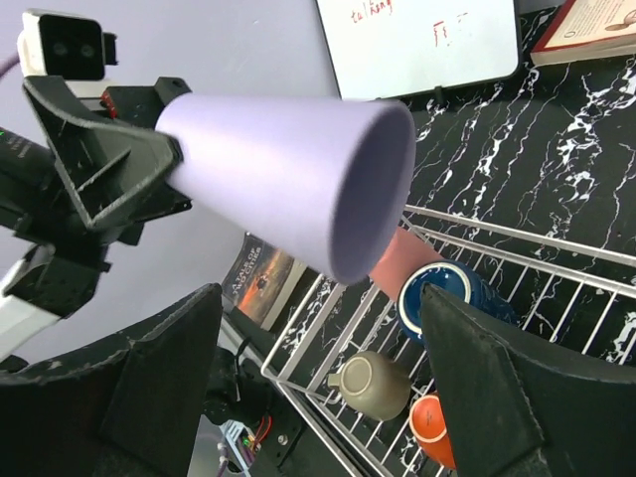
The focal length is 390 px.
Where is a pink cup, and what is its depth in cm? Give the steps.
Position in the image: (407, 253)
Endpoints: (377, 285), (422, 240)
Size in pixels = √((422 - 377)² + (285 - 240)²) = 64 px
Actual size ≈ 6.7 cm
Distance from the camera = focal length · actual size / size in pixels = 390 · 6.7 / 64 = 40.8 cm
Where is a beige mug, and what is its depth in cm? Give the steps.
Position in the image: (372, 383)
Endpoints: (347, 360), (401, 410)
Size in pixels = √((401 - 347)² + (410 - 360)²) = 74 px
Actual size ≈ 7.4 cm
Distance from the camera = focal length · actual size / size in pixels = 390 · 7.4 / 74 = 39.0 cm
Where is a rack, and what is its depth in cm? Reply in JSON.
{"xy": [570, 290], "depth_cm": 39.6}
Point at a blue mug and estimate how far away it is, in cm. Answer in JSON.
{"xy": [451, 275], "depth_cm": 34.7}
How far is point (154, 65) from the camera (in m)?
0.681
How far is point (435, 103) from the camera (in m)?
0.701
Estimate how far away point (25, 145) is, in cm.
29.0
